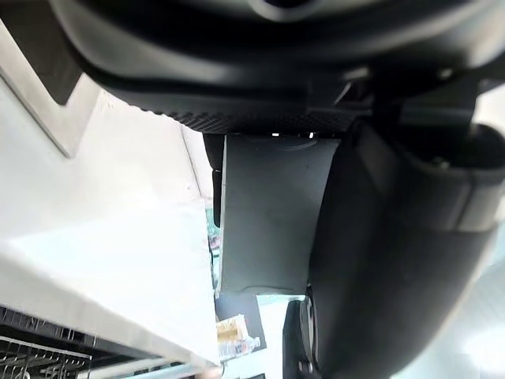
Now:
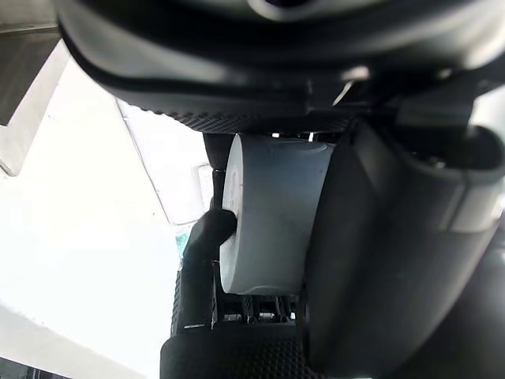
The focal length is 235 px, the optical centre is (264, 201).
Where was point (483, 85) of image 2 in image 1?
on the gripper
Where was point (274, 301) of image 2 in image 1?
hidden
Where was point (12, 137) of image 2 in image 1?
[70, 118]
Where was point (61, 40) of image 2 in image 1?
hidden
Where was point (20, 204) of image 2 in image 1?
[76, 185]
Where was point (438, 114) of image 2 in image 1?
on the gripper
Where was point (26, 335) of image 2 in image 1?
[76, 310]
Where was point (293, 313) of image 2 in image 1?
hidden
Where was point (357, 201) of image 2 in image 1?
on the gripper
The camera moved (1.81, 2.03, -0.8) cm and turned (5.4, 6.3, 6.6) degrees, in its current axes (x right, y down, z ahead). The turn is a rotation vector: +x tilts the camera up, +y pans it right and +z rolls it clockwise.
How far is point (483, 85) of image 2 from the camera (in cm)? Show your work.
Match in image 1: it moves with the camera, so can't triangulate
Depth ≈ 4.3 cm
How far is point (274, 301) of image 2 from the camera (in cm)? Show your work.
Match in image 1: hidden, so can't triangulate
Depth ≈ 13.1 cm
